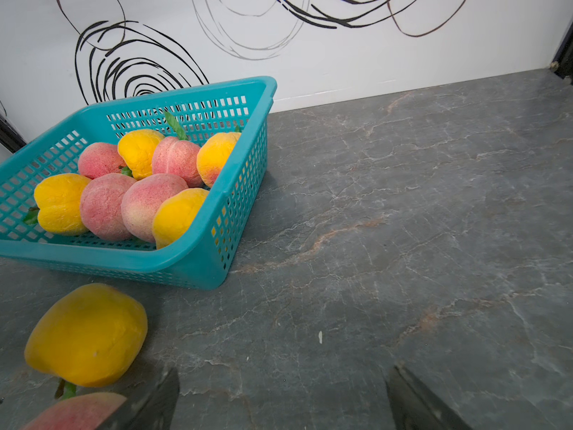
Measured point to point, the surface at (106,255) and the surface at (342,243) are 201 millimetres apart.
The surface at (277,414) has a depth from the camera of 172 millimetres.
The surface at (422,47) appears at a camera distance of 412 millimetres.
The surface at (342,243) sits 252 millimetres from the camera.
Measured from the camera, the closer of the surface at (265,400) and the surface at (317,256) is the surface at (265,400).
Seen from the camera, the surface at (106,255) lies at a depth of 158 millimetres.
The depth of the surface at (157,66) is 488 millimetres.
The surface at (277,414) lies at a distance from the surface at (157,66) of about 584 millimetres.
